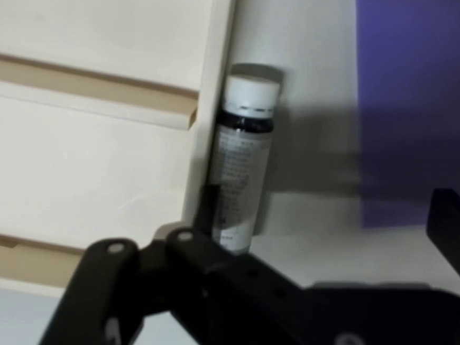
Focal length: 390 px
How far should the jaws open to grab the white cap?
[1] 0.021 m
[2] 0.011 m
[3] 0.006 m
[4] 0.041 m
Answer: [1]
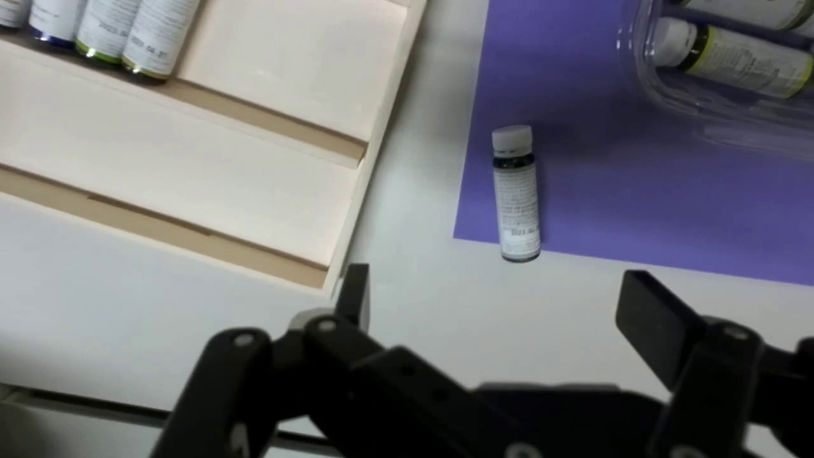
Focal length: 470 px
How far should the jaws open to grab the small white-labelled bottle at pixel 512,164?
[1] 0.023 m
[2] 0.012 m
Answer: [1]
